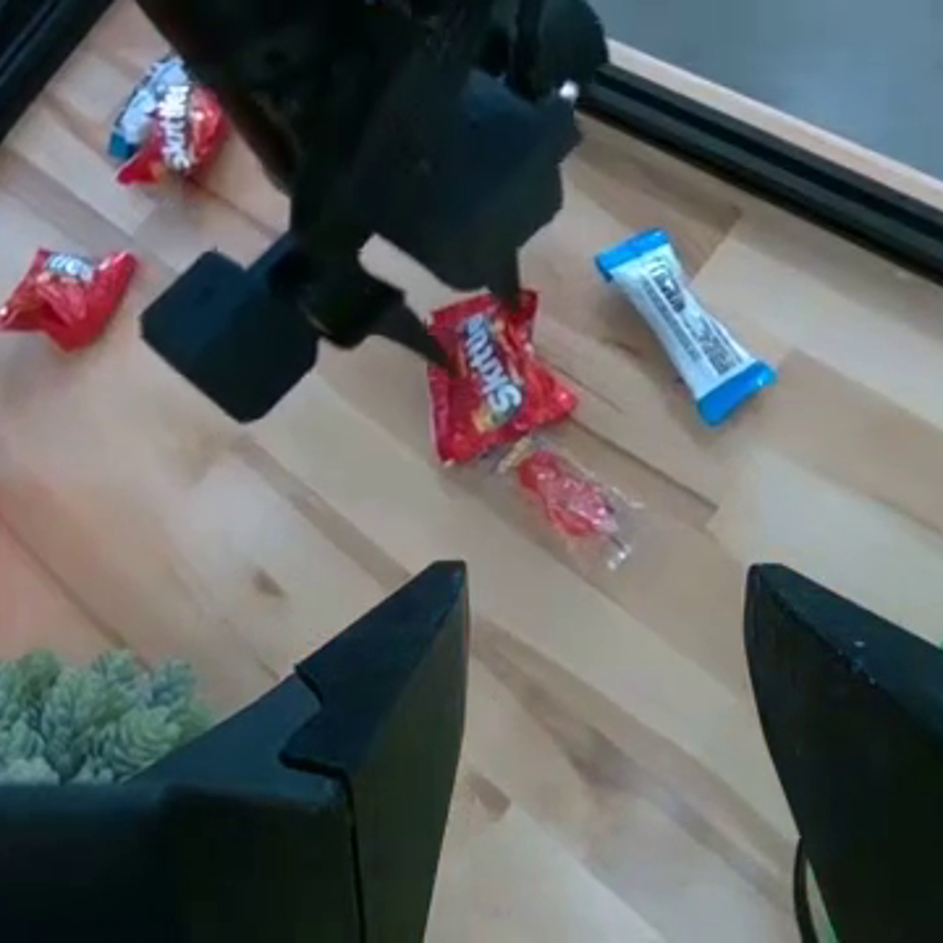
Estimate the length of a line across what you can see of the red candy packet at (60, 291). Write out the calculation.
Real size ≈ 5.1 cm
Opposite edges: (29, 269), (105, 324)
Size in the image = √((105 - 29)² + (324 - 269)²) = 94 px
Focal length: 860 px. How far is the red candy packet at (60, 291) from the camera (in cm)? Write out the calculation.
Distance from the camera = focal length × real size / size in the image = 860 × 5.1 / 94 = 46.7 cm
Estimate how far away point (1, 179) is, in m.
0.54
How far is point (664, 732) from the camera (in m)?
0.33
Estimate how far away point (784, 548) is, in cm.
33.7
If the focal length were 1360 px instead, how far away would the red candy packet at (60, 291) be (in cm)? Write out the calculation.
Distance from the camera = focal length × real size / size in the image = 1360 × 5.1 / 94 = 73.8 cm
